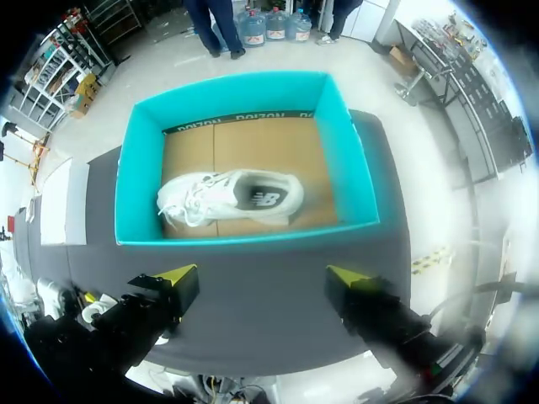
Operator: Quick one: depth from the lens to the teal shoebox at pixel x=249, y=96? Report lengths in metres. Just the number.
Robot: 0.318
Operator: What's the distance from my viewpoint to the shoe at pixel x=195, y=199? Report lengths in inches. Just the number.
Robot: 11.0
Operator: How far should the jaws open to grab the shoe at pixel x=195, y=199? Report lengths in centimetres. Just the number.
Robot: 7.1
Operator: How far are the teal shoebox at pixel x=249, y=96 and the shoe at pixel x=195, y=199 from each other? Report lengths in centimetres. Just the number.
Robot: 23.4
